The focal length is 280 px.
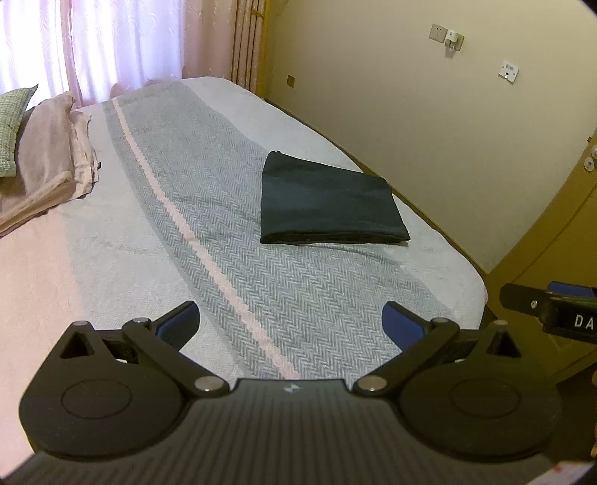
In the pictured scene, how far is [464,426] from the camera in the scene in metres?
0.04

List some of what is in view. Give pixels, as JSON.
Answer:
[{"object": "grey herringbone bedspread", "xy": [299, 299]}, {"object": "dark folded fabric pants", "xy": [328, 203]}]

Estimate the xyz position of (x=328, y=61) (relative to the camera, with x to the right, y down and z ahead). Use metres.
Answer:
(0.219, -1.304, 1.609)

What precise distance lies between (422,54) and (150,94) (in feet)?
4.68

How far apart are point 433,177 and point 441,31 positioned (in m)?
0.94

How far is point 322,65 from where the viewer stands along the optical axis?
65.31 inches

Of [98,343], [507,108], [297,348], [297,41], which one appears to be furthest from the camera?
[297,41]

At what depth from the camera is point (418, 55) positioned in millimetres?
1192

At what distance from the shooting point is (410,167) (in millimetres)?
1628

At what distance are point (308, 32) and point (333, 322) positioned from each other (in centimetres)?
201.9

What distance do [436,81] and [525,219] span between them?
3.092 feet

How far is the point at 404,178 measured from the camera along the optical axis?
5.555 ft

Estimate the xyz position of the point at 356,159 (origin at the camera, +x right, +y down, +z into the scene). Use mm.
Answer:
(424, -636, 1895)

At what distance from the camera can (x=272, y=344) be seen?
16.89 inches

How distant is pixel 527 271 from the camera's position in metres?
1.07

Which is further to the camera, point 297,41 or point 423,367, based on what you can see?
point 297,41

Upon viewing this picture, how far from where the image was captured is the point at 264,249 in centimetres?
54.4

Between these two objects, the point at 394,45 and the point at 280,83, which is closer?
the point at 394,45
